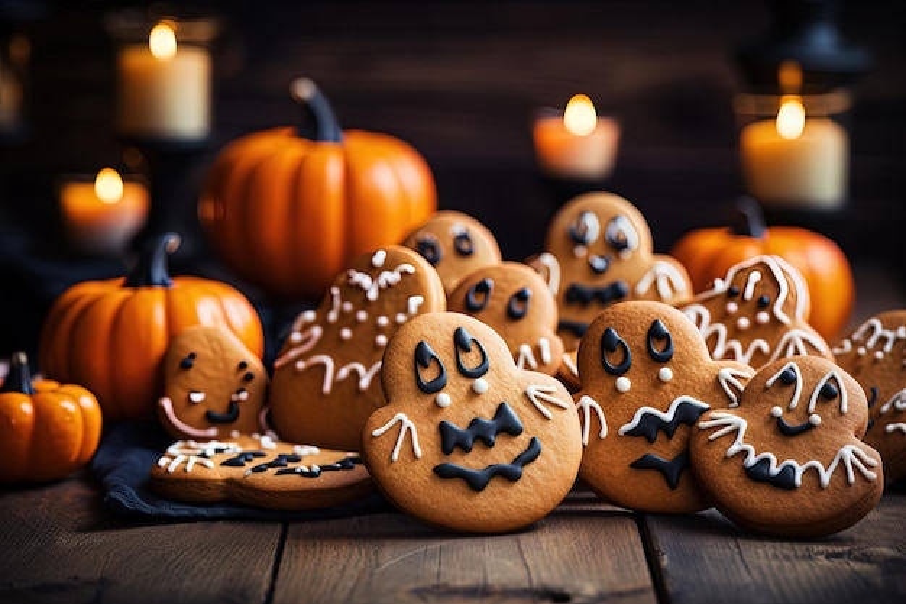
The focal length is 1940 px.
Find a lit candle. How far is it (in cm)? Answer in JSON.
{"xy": [164, 89], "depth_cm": 110.6}
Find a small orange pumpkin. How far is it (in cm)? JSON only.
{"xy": [311, 200], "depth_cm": 105.3}
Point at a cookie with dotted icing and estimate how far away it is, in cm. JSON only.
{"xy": [469, 430], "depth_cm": 76.8}
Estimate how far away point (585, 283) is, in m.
0.911
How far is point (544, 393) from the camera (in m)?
0.778
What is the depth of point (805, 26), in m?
1.112
